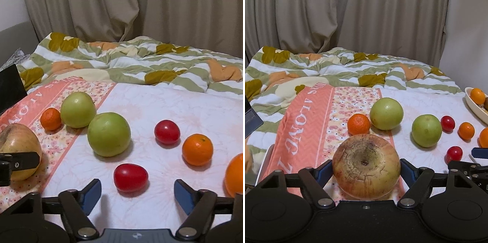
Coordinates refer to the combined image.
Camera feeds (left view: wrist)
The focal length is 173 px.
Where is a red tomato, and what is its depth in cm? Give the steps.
Location: (131, 177)
Opposite edges: (113, 179), (148, 179)
Apparent size = 148 - 113 = 35 px
Real size: about 3.5 cm
Depth = focal length * real size / apparent size = 173 * 3.5 / 35 = 17.3 cm
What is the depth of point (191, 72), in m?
0.675
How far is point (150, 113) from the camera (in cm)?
26.5
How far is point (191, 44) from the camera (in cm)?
118.2
